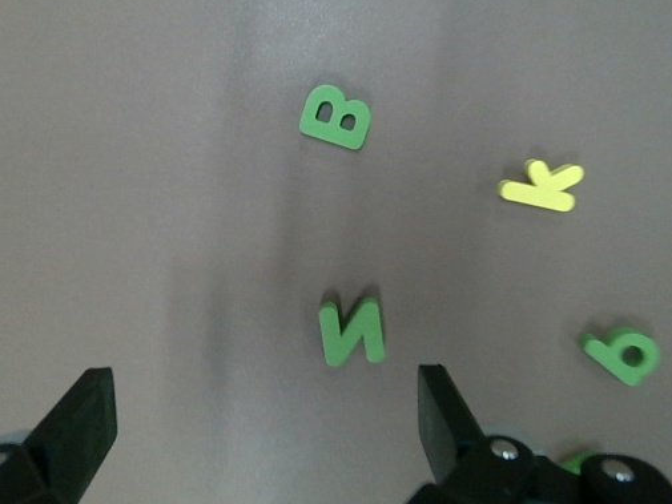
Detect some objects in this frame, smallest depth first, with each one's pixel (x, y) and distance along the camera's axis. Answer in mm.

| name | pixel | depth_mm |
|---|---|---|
| yellow letter k | [546, 189] | 237 |
| green letter | [333, 130] | 237 |
| green letter | [365, 323] | 251 |
| green letter | [631, 355] | 252 |

